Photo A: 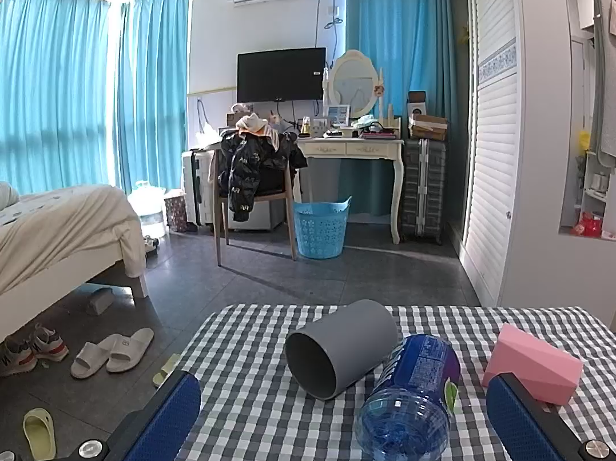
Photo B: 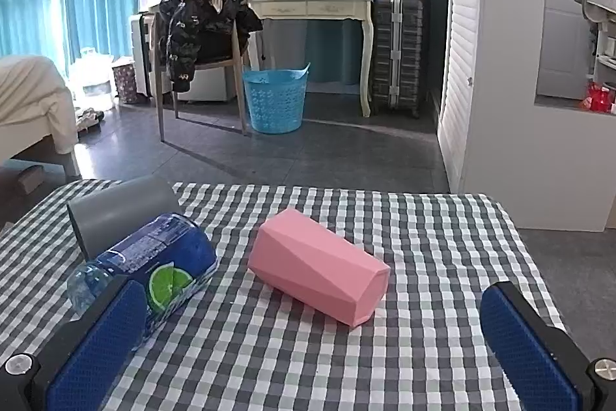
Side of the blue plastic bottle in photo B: left.
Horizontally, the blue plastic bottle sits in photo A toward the right.
